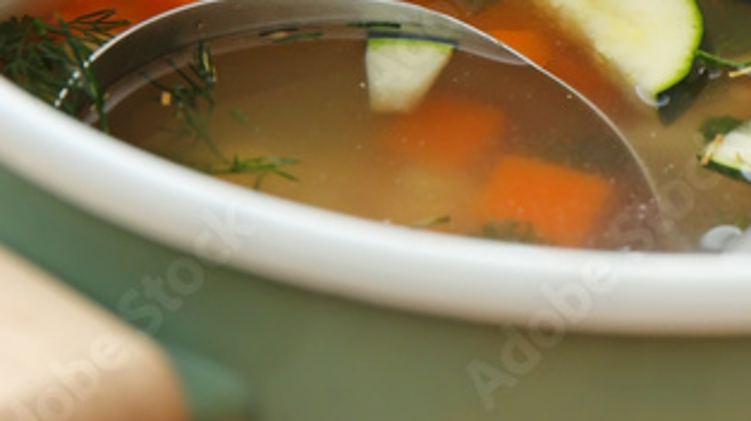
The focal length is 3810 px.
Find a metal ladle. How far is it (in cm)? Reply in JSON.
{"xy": [316, 20], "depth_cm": 62.4}
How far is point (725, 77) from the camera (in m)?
0.635
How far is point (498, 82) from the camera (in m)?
0.617
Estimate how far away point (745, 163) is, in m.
0.608
